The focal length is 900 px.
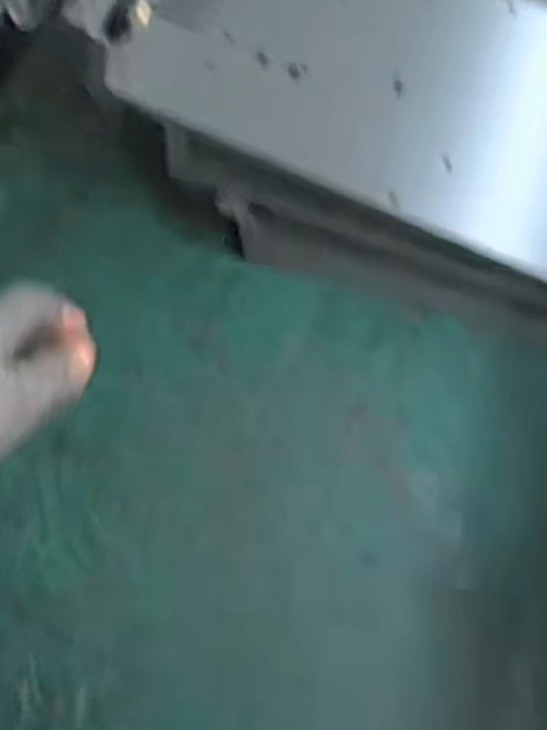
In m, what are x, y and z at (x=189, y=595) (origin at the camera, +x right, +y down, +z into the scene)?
(-0.056, 0.151, 0.631)

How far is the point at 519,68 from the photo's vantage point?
70.0 cm

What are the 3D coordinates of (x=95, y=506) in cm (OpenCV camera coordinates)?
(-12.5, 9.7, 65.6)

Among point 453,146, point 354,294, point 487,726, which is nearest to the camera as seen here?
point 487,726

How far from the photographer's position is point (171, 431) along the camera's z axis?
0.667m

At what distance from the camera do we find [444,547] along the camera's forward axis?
633 millimetres

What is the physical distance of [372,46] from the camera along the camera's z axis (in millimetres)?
664

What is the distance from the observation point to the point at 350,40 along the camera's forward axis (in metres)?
0.660

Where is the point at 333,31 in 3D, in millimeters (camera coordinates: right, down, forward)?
(46, -253, 660)

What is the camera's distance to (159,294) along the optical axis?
71.5 centimetres

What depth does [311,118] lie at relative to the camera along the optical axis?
2.077 feet

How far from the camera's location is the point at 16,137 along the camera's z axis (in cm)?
78.4

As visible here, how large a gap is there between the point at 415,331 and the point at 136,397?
216 millimetres

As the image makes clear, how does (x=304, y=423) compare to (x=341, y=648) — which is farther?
(x=304, y=423)

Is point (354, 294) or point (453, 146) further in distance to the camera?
point (354, 294)

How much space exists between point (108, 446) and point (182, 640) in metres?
0.143

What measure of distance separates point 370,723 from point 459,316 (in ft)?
0.944

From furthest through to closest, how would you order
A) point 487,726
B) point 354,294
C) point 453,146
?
point 354,294 → point 453,146 → point 487,726

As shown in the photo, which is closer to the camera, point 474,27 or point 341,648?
point 341,648

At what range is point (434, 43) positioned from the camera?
2.248 ft

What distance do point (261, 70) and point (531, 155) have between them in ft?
0.724

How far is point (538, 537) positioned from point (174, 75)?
40.5cm

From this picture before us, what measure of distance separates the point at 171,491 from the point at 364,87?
32.3cm
